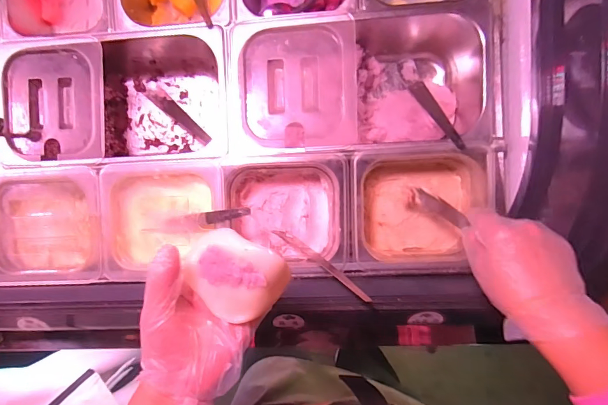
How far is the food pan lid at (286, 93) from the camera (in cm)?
51.1
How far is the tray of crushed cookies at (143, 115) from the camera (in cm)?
58.0
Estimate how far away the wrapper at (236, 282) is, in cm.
35.1
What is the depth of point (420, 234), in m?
0.488
